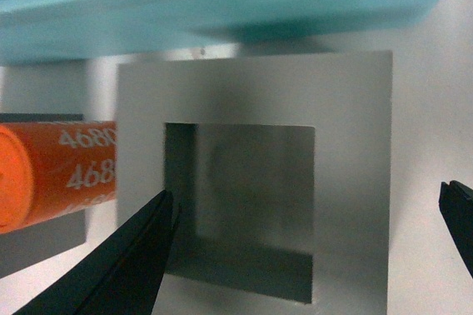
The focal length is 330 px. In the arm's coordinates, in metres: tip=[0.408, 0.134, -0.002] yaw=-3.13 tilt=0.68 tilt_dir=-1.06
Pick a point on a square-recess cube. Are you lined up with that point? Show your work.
Square-recess cube: at (354, 132)
Where the gripper would land if lowered vertically: (302, 188)
Error right in the image ≈ 0.017 m
Error up in the image ≈ 0.019 m
Image right, in the arm's axes = (cos(yaw), sin(yaw)) = (cos(-3.13), sin(-3.13)) = (-1.000, -0.012)
Image up, in the arm's axes = (-sin(yaw), cos(yaw)) = (0.012, -1.000)
Move = error right × image right + error up × image up = 0.017 × (-1.000, -0.012) + 0.019 × (0.012, -1.000) = (-0.017, -0.019) m
Target = tip + move = (0.408, 0.134) + (-0.017, -0.019) = (0.391, 0.115) m
Distance to move = √((-0.017)² + (-0.019)²) = 0.025 m
Lined up (within 0.02 m)? 0.025 ≥ 0.02, so no
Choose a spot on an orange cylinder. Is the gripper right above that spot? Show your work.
Orange cylinder: at (58, 169)
Where the gripper would land if lowered vertically: (302, 188)
Error right in the image ≈ -0.106 m
Error up in the image ≈ 0.002 m
Image right, in the arm's axes = (cos(yaw), sin(yaw)) = (cos(-3.13), sin(-3.13)) = (-1.000, -0.012)
Image up, in the arm's axes = (-sin(yaw), cos(yaw)) = (0.012, -1.000)
Move = error right × image right + error up × image up = -0.106 × (-1.000, -0.012) + 0.002 × (0.012, -1.000) = (0.106, -0.001) m
Target = tip + move = (0.408, 0.134) + (0.106, -0.001) = (0.514, 0.133) m
Distance to move = √(0.106² + (-0.001)²) = 0.106 m
Lined up (within 0.02 m)? 0.106 ≥ 0.02, so no
